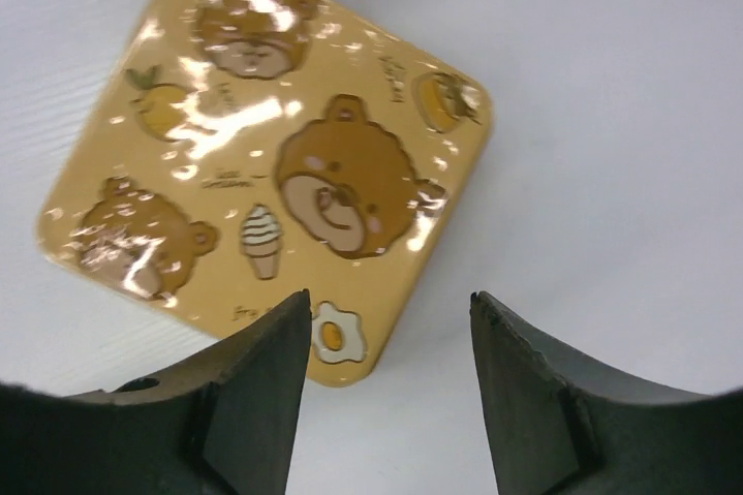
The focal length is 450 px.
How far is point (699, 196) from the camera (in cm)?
34.5
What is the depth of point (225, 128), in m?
0.227
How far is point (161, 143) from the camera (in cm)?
22.2
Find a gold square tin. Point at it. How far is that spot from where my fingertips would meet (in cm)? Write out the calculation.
Where the fingertips would meet: pixel (389, 300), depth ~ 15.0 cm
Gold square tin: pixel (264, 176), depth ~ 23.2 cm
Forward = object depth - fingertip depth = 23.2 - 15.0 = 8.2 cm
Right of the fingertips ~ -6.6 cm
Down from the fingertips ~ -5.5 cm
Distance = sqrt(forward**2 + right**2 + down**2) = sqrt(8.2**2 + (-6.6)**2 + (-5.5)**2) = 11.9 cm
